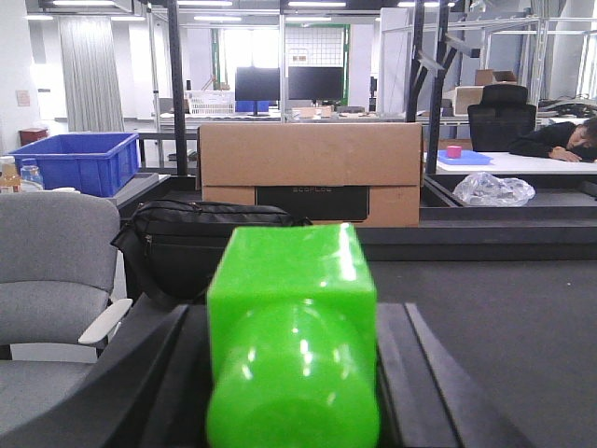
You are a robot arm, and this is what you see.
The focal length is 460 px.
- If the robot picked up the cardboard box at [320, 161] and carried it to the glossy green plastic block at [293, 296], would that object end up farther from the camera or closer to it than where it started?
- closer
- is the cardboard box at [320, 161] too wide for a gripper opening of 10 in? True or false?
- false
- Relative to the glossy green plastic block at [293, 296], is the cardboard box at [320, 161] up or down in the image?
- up
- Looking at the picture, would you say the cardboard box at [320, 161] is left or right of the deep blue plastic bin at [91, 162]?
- right
